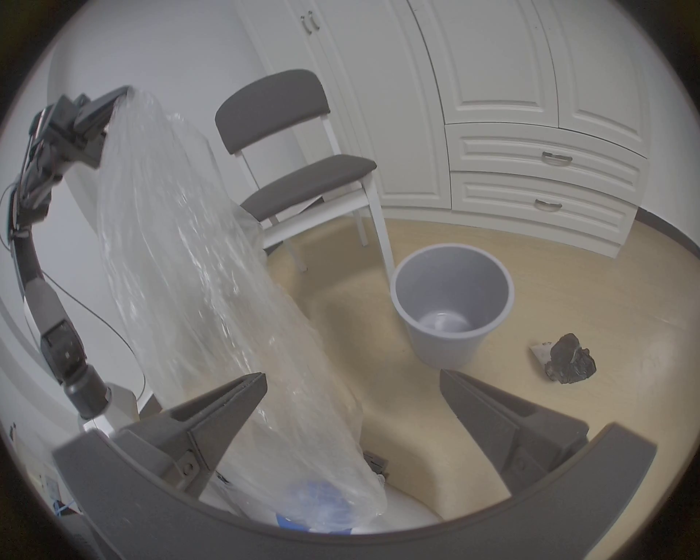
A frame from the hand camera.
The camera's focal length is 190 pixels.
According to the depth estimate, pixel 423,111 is 20 inches from the camera.
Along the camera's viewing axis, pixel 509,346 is 15 inches out.
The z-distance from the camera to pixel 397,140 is 26 inches.
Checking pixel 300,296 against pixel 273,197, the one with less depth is pixel 273,197.
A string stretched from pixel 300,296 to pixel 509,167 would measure 38 inches.
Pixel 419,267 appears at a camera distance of 17 inches.
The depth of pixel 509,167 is 19 inches.
